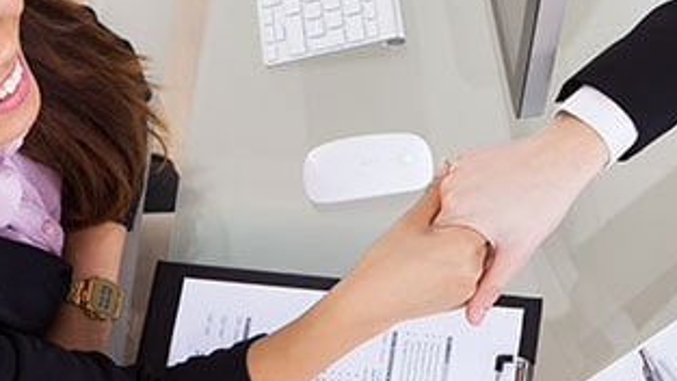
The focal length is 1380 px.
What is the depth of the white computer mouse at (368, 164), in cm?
135.5
